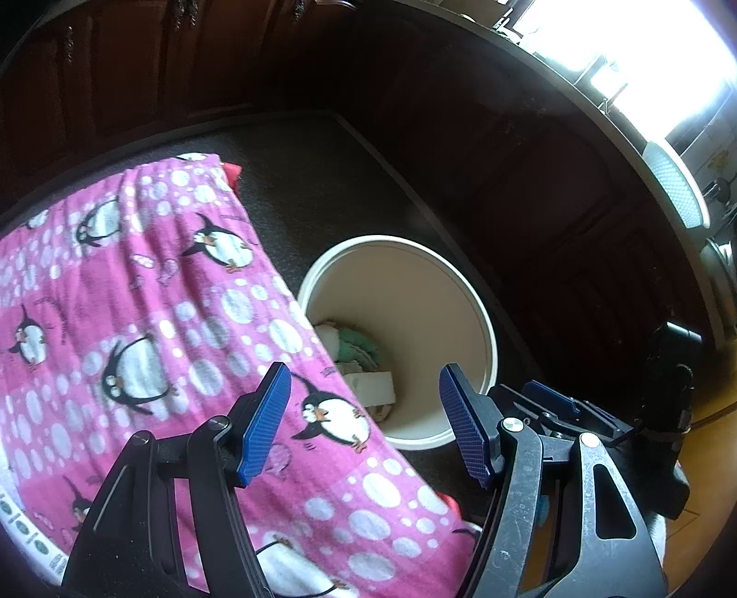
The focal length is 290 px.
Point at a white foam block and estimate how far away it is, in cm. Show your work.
Location: (372, 389)
Endpoints: (367, 372), (371, 406)
Size in pixels = √((371 - 367)² + (406 - 372)²) = 34 px
Actual size ≈ 5.8 cm
Depth = focal length × actual size / size in pixels = 290 × 5.8 / 34 = 49.5 cm
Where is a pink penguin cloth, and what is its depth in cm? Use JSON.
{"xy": [147, 308], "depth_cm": 14.5}
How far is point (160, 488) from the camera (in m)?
0.050
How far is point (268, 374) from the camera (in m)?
0.105
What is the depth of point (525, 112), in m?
0.618
